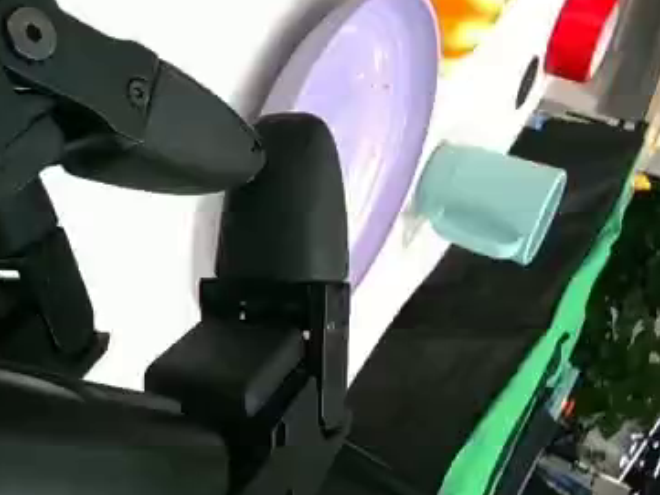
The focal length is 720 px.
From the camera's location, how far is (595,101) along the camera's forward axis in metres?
2.414

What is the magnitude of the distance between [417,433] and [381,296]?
0.418m

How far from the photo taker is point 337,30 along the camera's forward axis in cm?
30.1

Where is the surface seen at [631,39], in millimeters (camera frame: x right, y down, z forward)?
(907, -633, 2322)

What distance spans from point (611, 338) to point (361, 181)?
14.037ft

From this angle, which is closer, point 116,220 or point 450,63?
point 116,220

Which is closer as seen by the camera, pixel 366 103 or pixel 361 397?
pixel 366 103

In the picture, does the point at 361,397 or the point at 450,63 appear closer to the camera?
the point at 450,63

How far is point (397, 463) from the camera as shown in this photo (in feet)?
3.094

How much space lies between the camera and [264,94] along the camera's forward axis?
323mm

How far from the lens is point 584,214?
1.149 meters

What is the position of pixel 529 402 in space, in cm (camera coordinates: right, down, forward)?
(31.4, 24.9, 118.0)

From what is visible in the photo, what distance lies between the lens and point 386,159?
459 millimetres

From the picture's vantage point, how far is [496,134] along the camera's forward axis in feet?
2.468

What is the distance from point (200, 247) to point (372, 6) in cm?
14.0

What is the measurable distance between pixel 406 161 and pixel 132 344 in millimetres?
231

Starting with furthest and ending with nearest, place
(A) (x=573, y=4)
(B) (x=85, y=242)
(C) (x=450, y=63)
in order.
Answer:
(A) (x=573, y=4) → (C) (x=450, y=63) → (B) (x=85, y=242)

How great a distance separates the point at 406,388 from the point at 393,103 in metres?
0.623

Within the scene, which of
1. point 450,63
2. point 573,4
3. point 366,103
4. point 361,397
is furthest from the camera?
point 361,397

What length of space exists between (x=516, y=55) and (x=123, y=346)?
52.9 cm

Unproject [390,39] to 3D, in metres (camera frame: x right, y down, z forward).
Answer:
(0.032, -0.113, 0.400)

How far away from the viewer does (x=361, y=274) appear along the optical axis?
45.7 cm

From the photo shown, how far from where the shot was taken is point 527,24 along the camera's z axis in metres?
0.688
